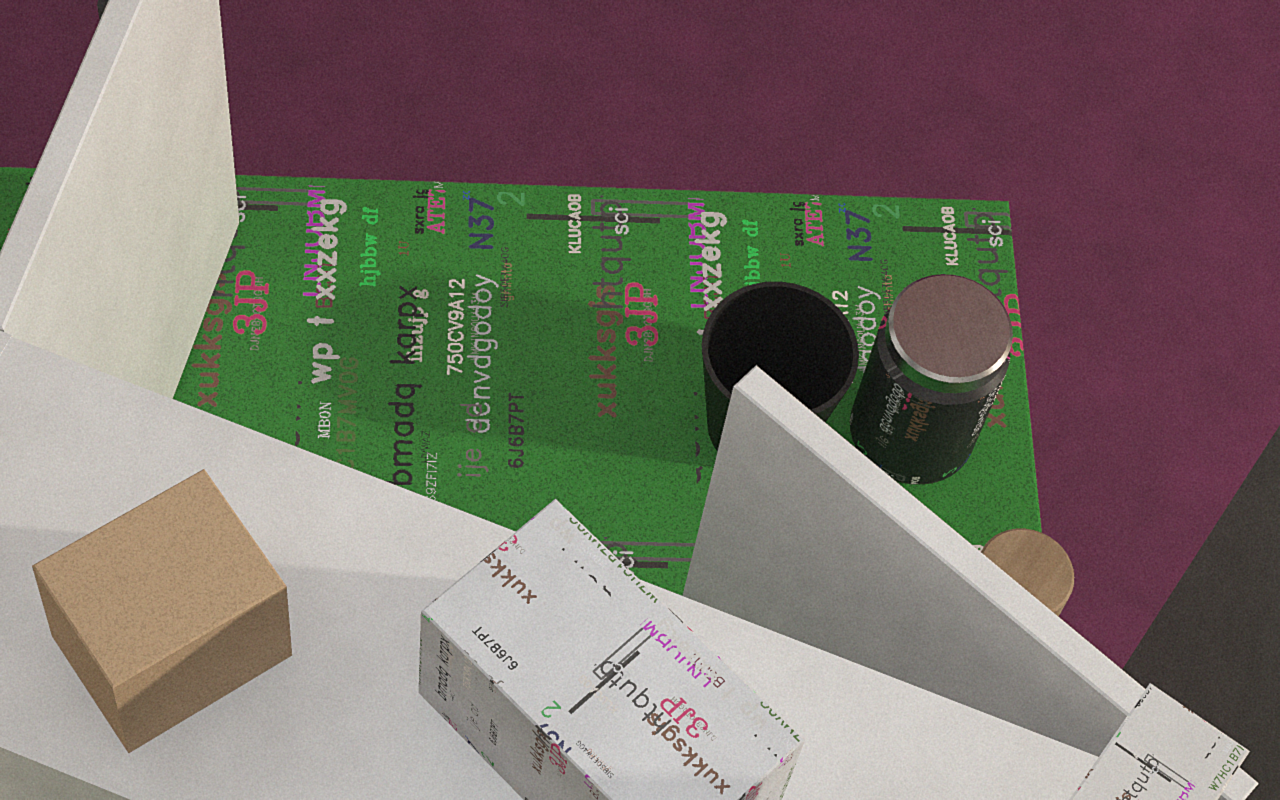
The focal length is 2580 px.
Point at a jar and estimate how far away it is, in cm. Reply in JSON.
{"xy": [931, 378], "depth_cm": 129.3}
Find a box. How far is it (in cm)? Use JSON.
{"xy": [165, 609], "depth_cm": 91.4}
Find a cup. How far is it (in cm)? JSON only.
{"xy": [780, 346], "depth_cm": 138.4}
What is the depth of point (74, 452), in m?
1.01
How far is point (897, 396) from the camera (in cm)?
131.9
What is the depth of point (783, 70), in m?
2.46
